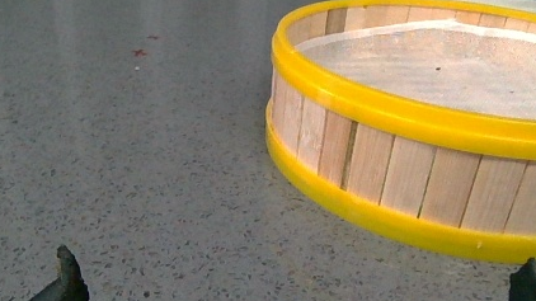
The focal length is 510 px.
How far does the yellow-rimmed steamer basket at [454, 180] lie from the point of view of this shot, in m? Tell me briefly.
About 0.212 m.
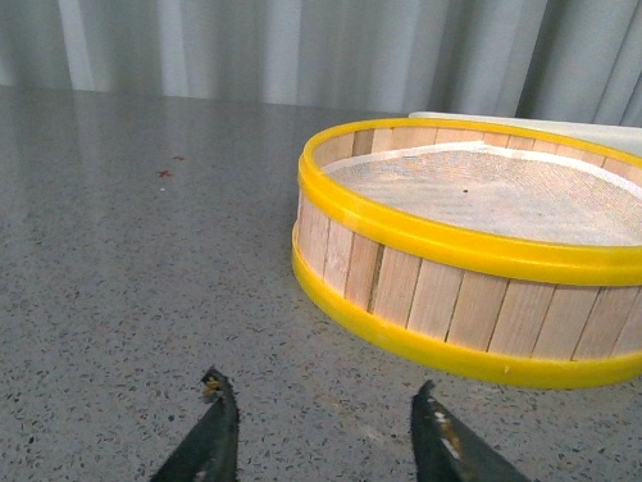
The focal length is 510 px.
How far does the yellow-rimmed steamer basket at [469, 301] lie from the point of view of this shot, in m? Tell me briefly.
About 0.213 m.
